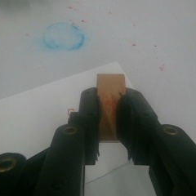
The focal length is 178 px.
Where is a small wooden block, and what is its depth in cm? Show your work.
Position in the image: (110, 99)
Opposite edges: (111, 73), (111, 141)
Apparent span = 141 - 73 = 68 px
Physical span: about 4.2 cm
Distance from the camera = focal length * physical span / apparent span = 178 * 4.2 / 68 = 11.0 cm
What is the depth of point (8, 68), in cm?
18.3
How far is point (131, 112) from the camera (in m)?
0.087
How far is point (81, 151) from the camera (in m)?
0.062
